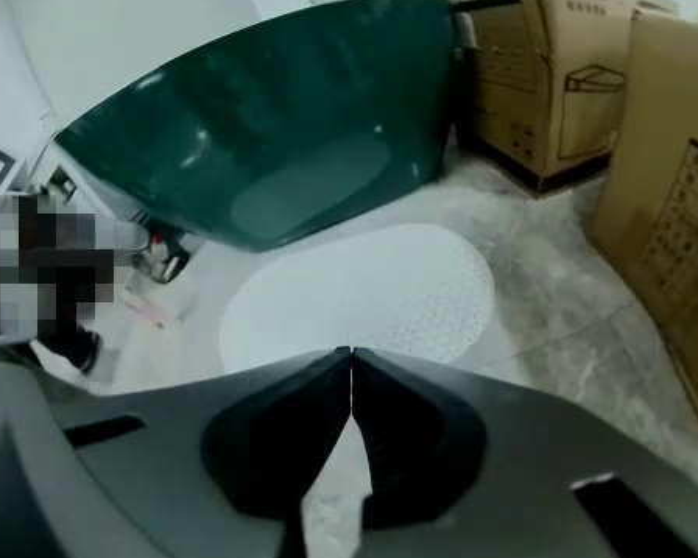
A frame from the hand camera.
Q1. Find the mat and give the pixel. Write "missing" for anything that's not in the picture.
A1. 365,289

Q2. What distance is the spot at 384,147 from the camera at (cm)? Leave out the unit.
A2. 55.1

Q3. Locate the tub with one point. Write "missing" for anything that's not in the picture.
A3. 270,125

